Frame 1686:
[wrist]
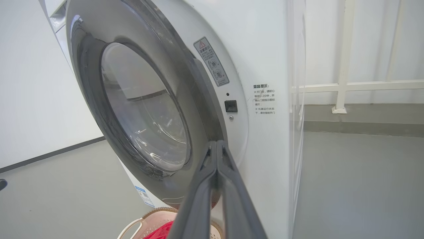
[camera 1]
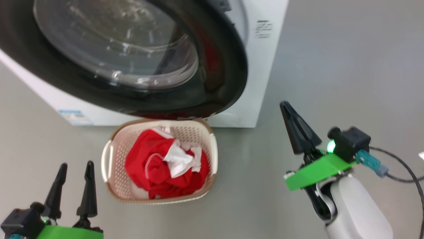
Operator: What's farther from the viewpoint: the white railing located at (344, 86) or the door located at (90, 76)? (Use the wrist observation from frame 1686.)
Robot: The white railing.
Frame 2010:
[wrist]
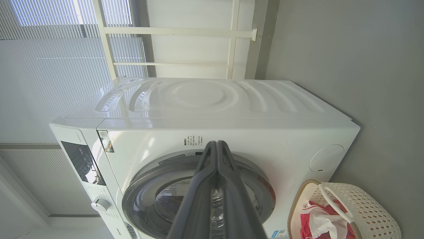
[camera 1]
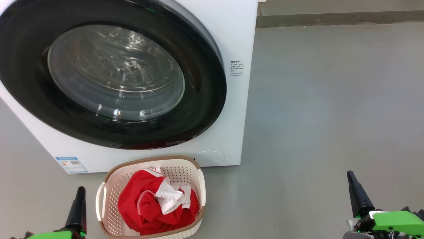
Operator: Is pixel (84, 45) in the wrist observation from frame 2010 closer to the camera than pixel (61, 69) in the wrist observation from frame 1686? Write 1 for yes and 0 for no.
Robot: 1
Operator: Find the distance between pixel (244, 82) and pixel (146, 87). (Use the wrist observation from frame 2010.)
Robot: Approximately 37.7 cm.
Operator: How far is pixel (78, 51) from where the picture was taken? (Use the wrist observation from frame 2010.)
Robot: Approximately 98.7 cm.
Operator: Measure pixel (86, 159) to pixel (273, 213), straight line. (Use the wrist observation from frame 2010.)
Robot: Approximately 62.0 cm.
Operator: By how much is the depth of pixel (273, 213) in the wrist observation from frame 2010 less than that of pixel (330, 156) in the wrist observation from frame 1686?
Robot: 11.4 cm.
